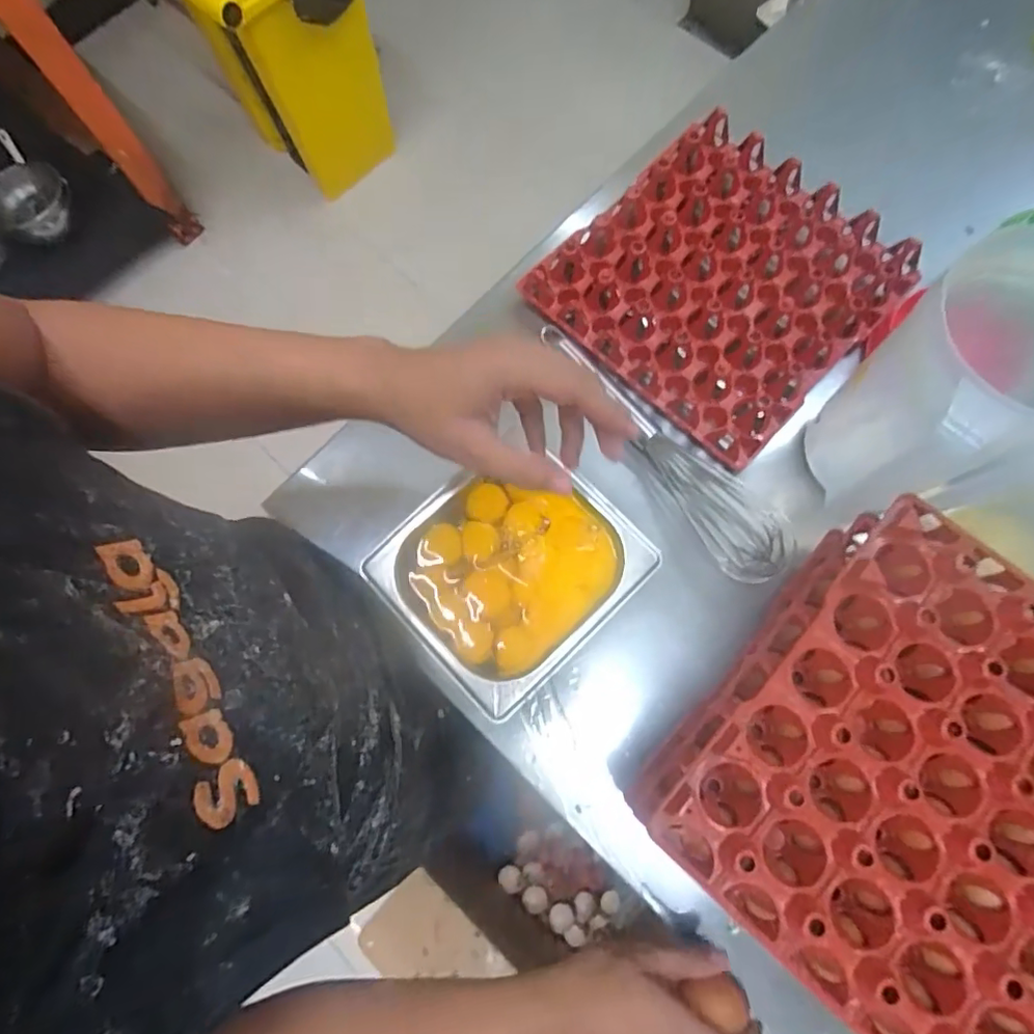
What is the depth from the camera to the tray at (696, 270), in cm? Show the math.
Edges: (833, 183), (637, 396)
True size parallel to the image plane ≈ 28.7 cm
Size in the image = √((833 - 637)² + (396 - 183)²) = 289 px
Focal length ≈ 590 px
Depth = focal length · true size / size in the image = 590 · 28.7 / 289 = 58.6 cm
